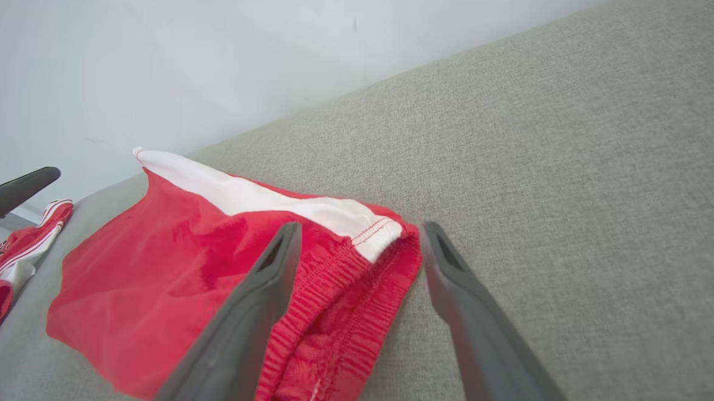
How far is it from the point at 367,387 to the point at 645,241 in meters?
0.13

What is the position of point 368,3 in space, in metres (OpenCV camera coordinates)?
(0.013, -0.231, 0.347)

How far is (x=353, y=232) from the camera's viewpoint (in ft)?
0.48

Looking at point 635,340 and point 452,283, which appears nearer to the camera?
point 452,283

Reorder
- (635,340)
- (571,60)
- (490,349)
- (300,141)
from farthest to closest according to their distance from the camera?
(300,141) > (571,60) > (635,340) > (490,349)

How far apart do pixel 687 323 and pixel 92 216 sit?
1.782 ft

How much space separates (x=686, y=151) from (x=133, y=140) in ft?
2.38

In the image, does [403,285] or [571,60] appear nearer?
[403,285]

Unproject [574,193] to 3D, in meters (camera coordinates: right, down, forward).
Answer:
(0.102, -0.003, 0.135)

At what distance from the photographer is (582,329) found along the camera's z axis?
0.349 feet

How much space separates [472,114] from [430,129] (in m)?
0.03

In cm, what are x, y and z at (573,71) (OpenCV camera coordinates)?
(13.6, -8.1, 17.8)

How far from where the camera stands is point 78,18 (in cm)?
38.5

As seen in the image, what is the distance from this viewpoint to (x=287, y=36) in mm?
386

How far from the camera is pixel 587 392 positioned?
0.317 ft

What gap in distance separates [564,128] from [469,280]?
0.13m

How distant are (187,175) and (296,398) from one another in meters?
0.19

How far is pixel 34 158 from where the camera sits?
631 mm

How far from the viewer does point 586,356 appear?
0.10 meters

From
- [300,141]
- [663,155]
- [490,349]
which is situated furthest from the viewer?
[300,141]

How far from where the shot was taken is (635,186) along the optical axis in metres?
0.12

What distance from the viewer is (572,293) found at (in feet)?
0.37

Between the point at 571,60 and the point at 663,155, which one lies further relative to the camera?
the point at 571,60
